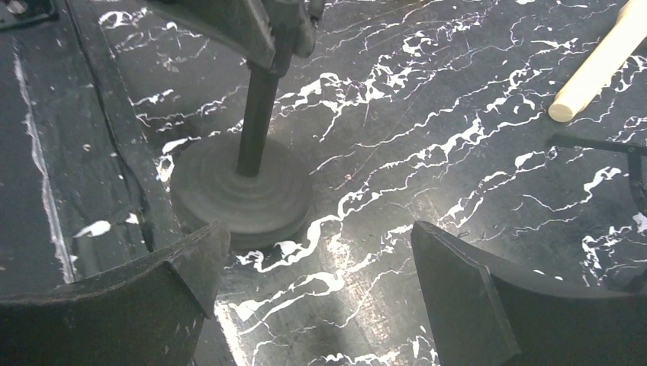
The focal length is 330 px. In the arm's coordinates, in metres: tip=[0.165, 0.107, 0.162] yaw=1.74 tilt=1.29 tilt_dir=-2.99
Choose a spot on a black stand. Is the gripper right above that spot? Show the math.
Black stand: at (246, 190)
Spot straight below the gripper: (309, 279)
Gap right in the picture ≈ -0.051 m
Gap up in the picture ≈ 0.057 m
Picture right, in the arm's axes = (cos(yaw), sin(yaw)) = (cos(1.74), sin(1.74)) = (-0.168, 0.986)
Picture up, in the arm's axes = (-sin(yaw), cos(yaw)) = (-0.986, -0.168)
Move = gap right × picture right + gap up × picture up = -0.051 × (-0.168, 0.986) + 0.057 × (-0.986, -0.168) = (-0.048, -0.060) m
New position = tip + move = (0.165, 0.107) + (-0.048, -0.060) = (0.117, 0.047) m
Length of the move = √((-0.048)² + (-0.060)²) = 0.077 m
Lined up (within 0.02 m)? 0.077 ≥ 0.02, so no
